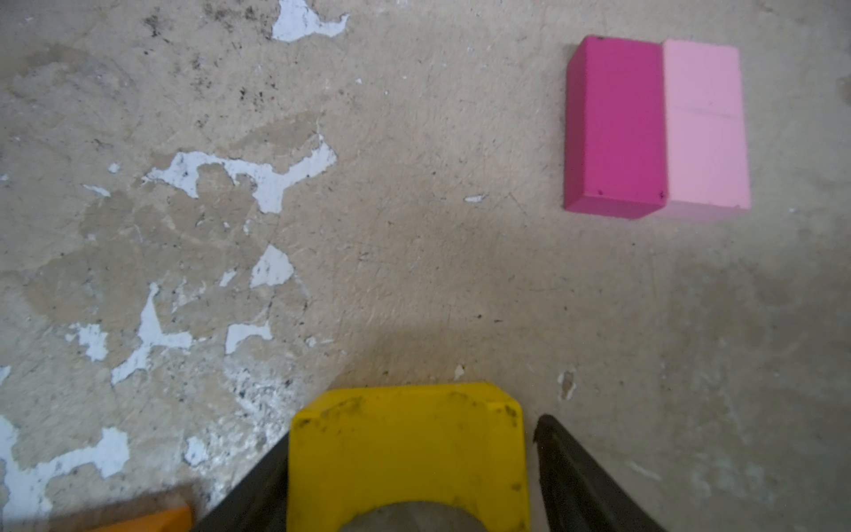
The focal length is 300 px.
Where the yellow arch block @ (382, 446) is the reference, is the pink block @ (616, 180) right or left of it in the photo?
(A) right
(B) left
A
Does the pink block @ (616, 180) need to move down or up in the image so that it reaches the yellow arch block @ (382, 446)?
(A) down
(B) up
A
